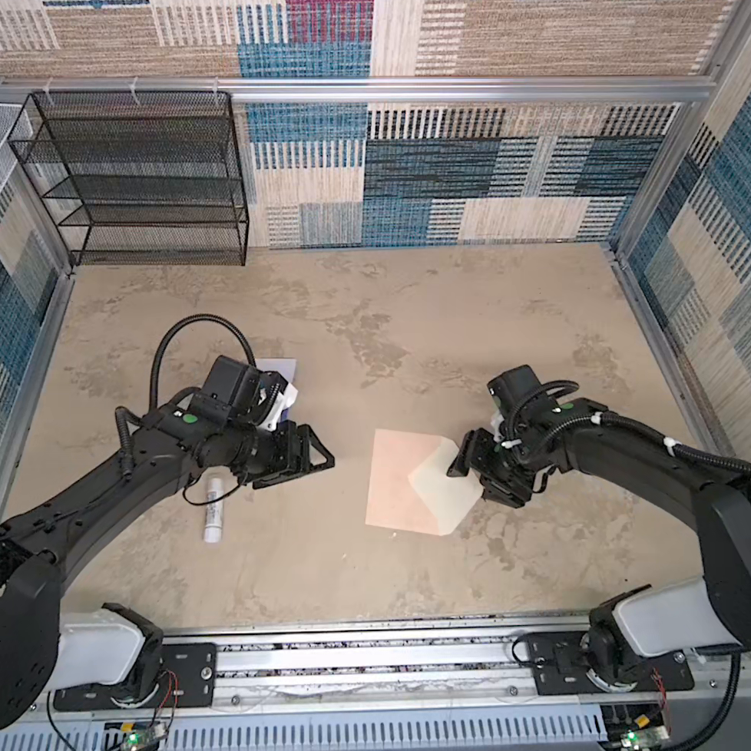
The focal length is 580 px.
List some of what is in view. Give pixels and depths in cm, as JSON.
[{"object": "black wire shelf rack", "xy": [127, 176], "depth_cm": 111.7}, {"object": "aluminium base rail", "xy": [524, 684], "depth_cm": 74.7}]
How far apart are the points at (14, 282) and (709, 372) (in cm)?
125.0
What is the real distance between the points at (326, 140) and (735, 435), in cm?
84.9
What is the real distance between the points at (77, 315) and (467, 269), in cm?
78.1
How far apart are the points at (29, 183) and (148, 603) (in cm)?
76.1
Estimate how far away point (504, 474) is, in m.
0.782
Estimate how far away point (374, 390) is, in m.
1.023
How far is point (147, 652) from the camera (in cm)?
65.5
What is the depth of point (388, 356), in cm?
106.0
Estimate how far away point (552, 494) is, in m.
0.900
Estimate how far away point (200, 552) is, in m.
0.850
